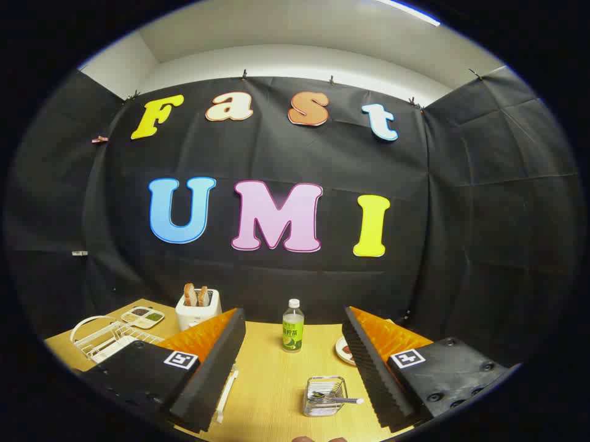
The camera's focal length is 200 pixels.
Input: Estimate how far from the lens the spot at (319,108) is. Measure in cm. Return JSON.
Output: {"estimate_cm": 84.1}
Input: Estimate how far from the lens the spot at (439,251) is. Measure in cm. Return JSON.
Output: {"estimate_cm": 77.6}
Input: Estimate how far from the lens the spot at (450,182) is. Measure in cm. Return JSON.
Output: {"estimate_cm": 74.3}
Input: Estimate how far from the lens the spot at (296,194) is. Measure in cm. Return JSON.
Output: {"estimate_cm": 77.2}
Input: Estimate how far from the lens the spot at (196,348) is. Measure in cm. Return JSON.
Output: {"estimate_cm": 7.3}
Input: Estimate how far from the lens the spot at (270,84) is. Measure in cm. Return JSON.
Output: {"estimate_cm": 81.4}
